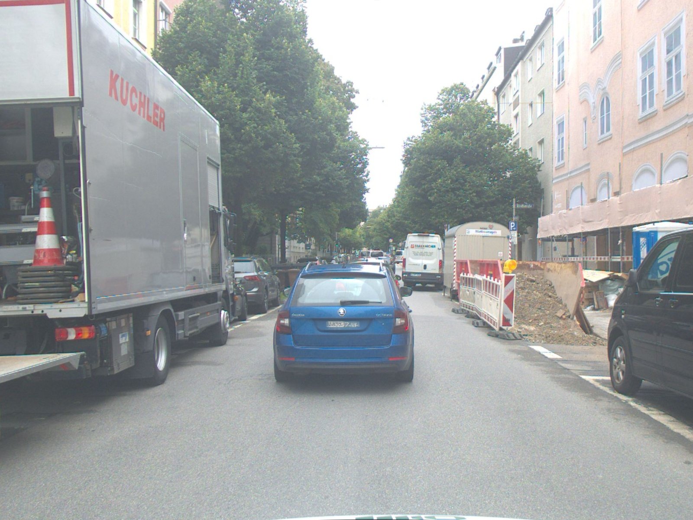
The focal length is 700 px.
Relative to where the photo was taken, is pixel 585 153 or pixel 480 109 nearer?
pixel 585 153

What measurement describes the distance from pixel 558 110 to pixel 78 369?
97.0ft

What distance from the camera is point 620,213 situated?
2159 centimetres

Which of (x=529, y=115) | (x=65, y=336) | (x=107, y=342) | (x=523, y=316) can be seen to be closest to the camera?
(x=65, y=336)

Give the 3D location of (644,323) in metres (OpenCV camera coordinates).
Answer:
(3.38, 0.68, 7.80)

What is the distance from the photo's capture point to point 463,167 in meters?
38.8

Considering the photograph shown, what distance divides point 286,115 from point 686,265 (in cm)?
2020

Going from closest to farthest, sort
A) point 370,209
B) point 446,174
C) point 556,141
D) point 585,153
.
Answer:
point 585,153
point 556,141
point 446,174
point 370,209

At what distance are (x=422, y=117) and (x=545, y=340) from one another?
31.0m

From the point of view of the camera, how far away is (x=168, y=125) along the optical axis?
915cm

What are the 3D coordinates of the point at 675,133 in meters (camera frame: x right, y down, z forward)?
(9.27, -3.39, 19.35)

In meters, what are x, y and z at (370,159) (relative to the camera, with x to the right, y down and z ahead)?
(1.30, -5.14, 37.62)

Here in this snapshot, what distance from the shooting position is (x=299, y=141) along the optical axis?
2489cm

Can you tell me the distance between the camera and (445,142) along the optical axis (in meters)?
39.5

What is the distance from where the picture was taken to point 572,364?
34.7 feet

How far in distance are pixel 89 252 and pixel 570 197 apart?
26.6 metres

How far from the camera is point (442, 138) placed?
39.0m

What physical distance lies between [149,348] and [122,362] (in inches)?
24.5

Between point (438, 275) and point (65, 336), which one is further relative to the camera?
point (438, 275)

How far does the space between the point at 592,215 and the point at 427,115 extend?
64.5 ft

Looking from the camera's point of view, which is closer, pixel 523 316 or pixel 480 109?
pixel 523 316

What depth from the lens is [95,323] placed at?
268 inches

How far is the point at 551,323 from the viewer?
49.7ft
